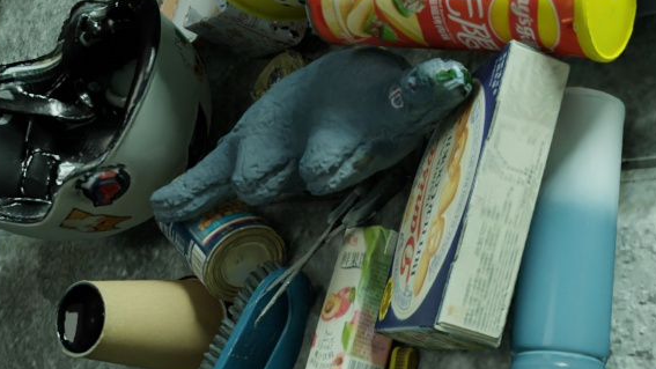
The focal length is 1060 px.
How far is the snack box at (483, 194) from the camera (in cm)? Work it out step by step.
Edges: (512, 40), (434, 348)
True size parallel to the image plane ≈ 21.0 cm
Size in pixels = √((512 - 434)² + (348 - 40)²) = 318 px
Distance = focal length × true size / size in pixels = 1060 × 21.0 / 318 = 70.0 cm
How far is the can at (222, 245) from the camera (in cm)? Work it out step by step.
Edges: (166, 222), (228, 303)
True size parallel to the image plane ≈ 8.8 cm
Size in pixels = √((228 - 166)² + (303 - 222)²) = 102 px
Distance = focal length × true size / size in pixels = 1060 × 8.8 / 102 = 91.5 cm
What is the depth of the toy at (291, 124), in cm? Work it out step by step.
Edges: (155, 217), (461, 63)
True size parallel to the image plane ≈ 25.9 cm
Size in pixels = √((461 - 155)² + (217 - 63)²) = 343 px
Distance = focal length × true size / size in pixels = 1060 × 25.9 / 343 = 80.0 cm
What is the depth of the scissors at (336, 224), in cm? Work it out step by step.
Edges: (262, 296), (408, 162)
True size parallel to the image plane ≈ 15.0 cm
Size in pixels = √((408 - 262)² + (296 - 162)²) = 198 px
Distance = focal length × true size / size in pixels = 1060 × 15.0 / 198 = 80.3 cm
